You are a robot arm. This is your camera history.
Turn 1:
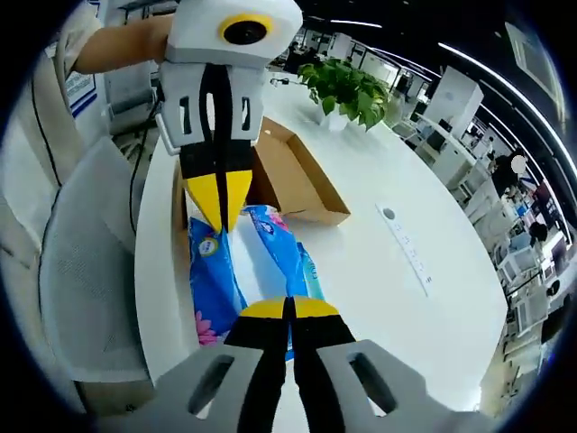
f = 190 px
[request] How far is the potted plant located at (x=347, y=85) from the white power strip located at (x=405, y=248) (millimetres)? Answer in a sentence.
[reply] Going straight from the potted plant located at (x=347, y=85) to the white power strip located at (x=405, y=248) covers 546 millimetres.
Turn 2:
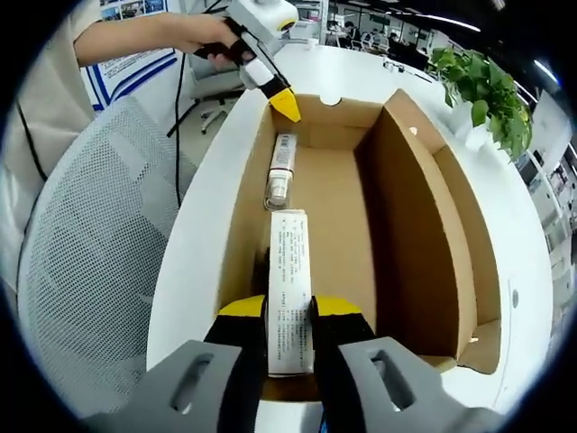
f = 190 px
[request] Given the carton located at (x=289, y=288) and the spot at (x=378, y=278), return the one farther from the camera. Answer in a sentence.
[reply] Ranking the carton located at (x=289, y=288) and the spot at (x=378, y=278) by depth, the farther comes out as the spot at (x=378, y=278).
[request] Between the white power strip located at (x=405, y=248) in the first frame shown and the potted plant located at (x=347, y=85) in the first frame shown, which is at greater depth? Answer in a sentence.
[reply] Depth comparison of the white power strip located at (x=405, y=248) in the first frame shown and the potted plant located at (x=347, y=85) in the first frame shown: the farther is the potted plant.
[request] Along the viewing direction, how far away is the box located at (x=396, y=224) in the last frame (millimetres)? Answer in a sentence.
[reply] The z-distance from the camera to the box located at (x=396, y=224) in the last frame is 177 millimetres.
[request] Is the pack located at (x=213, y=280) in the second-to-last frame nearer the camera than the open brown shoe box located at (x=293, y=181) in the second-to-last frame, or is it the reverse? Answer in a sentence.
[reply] Out of the pack located at (x=213, y=280) in the second-to-last frame and the open brown shoe box located at (x=293, y=181) in the second-to-last frame, closest to the camera is the pack.
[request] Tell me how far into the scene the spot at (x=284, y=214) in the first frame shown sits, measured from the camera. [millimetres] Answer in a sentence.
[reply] The distance from the camera to the spot at (x=284, y=214) in the first frame shown is 277 millimetres.
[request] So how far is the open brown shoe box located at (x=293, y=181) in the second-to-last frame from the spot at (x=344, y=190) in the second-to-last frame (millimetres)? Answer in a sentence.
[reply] Measured point to point, the open brown shoe box located at (x=293, y=181) in the second-to-last frame and the spot at (x=344, y=190) in the second-to-last frame are 170 millimetres apart.
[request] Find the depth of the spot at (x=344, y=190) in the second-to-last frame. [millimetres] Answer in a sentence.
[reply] The estimated depth of the spot at (x=344, y=190) in the second-to-last frame from the camera is 484 millimetres.
